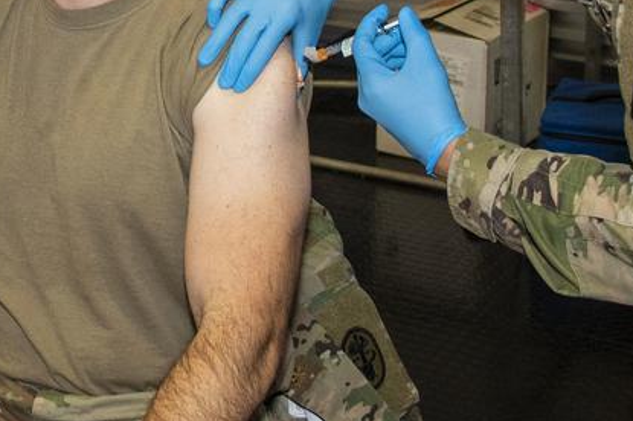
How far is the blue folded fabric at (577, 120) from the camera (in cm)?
397.3
